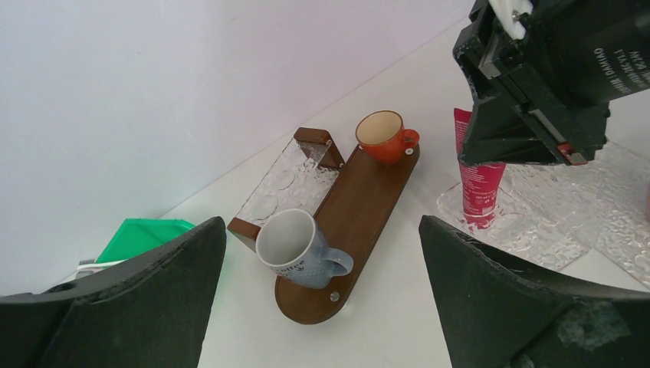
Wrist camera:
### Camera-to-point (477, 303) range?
approximately 3.7 inches

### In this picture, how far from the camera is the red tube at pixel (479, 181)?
approximately 11.0 inches

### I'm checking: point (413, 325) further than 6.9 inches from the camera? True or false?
true

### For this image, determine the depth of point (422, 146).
approximately 19.6 inches

